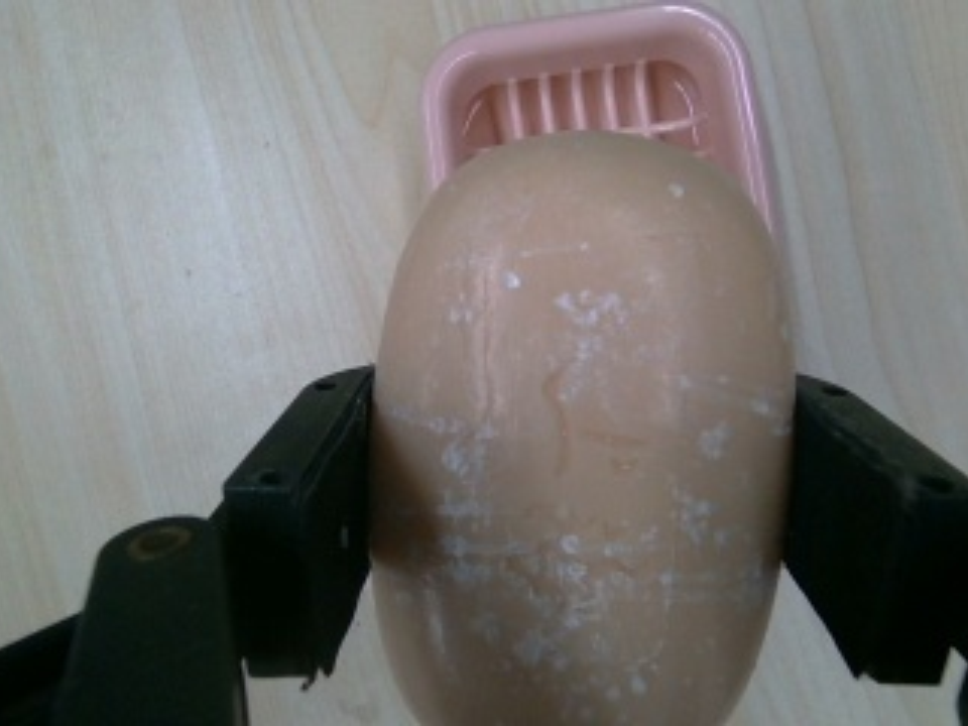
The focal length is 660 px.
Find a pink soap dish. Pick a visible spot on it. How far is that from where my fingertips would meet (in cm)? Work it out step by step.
Where the fingertips would meet: at (555, 413), depth ~ 11.2 cm
Pink soap dish: at (591, 92), depth ~ 16.7 cm
Forward = object depth - fingertip depth = 16.7 - 11.2 = 5.5 cm
Right of the fingertips ~ 1.4 cm
Down from the fingertips ~ -7.8 cm
Straight-line distance = sqrt(forward**2 + right**2 + down**2) = sqrt(5.5**2 + 1.4**2 + (-7.8)**2) = 9.6 cm
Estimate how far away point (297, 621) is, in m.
0.067
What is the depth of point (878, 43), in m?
0.193
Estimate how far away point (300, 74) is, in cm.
19.6
